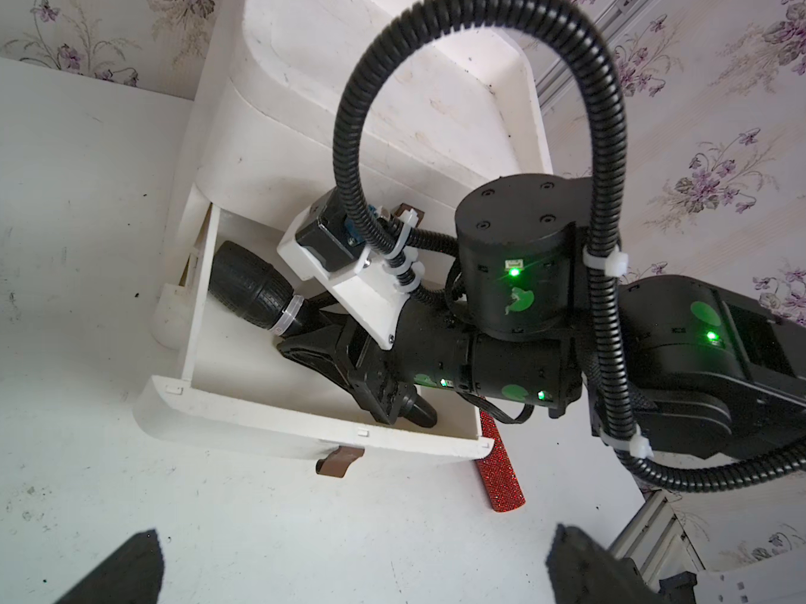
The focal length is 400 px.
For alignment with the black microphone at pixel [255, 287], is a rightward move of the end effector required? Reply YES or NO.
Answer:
NO.
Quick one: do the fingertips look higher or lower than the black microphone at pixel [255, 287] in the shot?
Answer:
Lower.
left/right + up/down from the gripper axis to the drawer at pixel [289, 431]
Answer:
Left 40 mm, then down 67 mm.
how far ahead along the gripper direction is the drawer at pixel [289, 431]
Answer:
Approx. 116 mm.
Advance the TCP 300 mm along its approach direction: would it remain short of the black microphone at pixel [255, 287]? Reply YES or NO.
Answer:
NO.
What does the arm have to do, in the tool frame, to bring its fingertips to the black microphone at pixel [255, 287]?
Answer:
Left 75 mm, then down 22 mm, then forward 208 mm.
